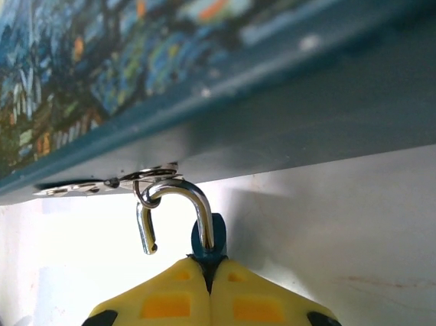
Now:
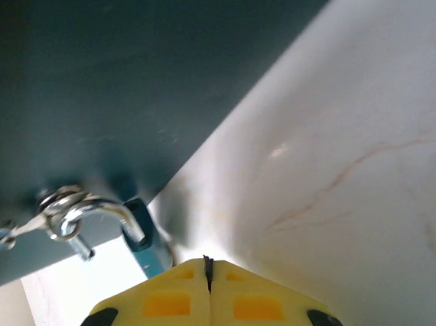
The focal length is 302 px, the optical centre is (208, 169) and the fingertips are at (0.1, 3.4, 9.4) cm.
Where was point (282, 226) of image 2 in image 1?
[358, 285]
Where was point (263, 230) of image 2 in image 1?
[333, 277]
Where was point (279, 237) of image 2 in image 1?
[348, 291]
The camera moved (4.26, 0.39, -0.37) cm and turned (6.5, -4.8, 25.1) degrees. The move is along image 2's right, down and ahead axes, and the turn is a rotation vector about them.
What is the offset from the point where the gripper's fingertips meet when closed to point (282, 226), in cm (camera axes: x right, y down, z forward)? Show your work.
In image 1: (358, 285)
Lens distortion: small
Corrected for the turn = (358, 285) rotated by (-6.5, 4.8, -25.1) degrees = (444, 243)
Shift in x = 444 - 282 = 162 px
Pixels from centre = 444 - 208 = 236 px
Depth = (focal length * move right - pixels from centre * move ahead) / shift = (302 * 4.26 - 236 * (-0.37)) / 162 = (1286.52 - (-87.32)) / 162 = 1373.84 / 162 = 8.5 cm
Right of the camera = (x - centre x) * depth / focal length = (282 - 208) * 8.5 / 302 = 2.1 cm
Down from the camera = (y - centre y) * depth / focal length = (226 - 169) * 8.5 / 302 = 1.6 cm
Offset = (right, down, depth) - fingertips = (2.1, 1.6, 8.5) - (0.1, 3.4, 9.4) = (2.0, -1.8, -0.9) cm
Is that point where the fingertips would close? no
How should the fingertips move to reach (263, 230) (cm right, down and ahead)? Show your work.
In image 1: (333, 277)
Lens distortion: small
Corrected for the turn = (333, 277) rotated by (-6.5, 4.8, -25.1) degrees = (414, 246)
Shift in x = 414 - 263 = 151 px
Pixels from centre = 414 - 208 = 206 px
Depth = (focal length * move right - pixels from centre * move ahead) / shift = (302 * 4.26 - 206 * (-0.37)) / 151 = (1286.52 - (-76.22)) / 151 = 1362.74 / 151 = 9.0 cm
Right of the camera = (x - centre x) * depth / focal length = (263 - 208) * 9.0 / 302 = 1.6 cm
Down from the camera = (y - centre y) * depth / focal length = (230 - 169) * 9.0 / 302 = 1.8 cm
Offset = (right, down, depth) - fingertips = (1.6, 1.8, 9.0) - (0.1, 3.4, 9.4) = (1.5, -1.6, -0.4) cm
Is that point where the fingertips would close? maybe
